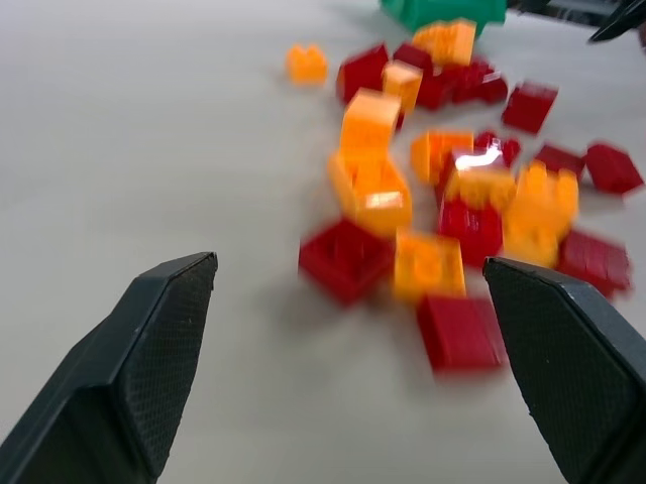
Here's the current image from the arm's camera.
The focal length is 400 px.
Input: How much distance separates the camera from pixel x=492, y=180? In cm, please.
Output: 21.4
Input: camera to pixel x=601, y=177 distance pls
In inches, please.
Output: 10.8
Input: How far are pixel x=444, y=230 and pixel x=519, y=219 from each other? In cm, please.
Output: 4.9
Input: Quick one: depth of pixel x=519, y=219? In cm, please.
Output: 21.6
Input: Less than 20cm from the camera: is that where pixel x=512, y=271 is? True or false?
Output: true
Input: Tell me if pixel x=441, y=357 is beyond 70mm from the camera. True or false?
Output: true
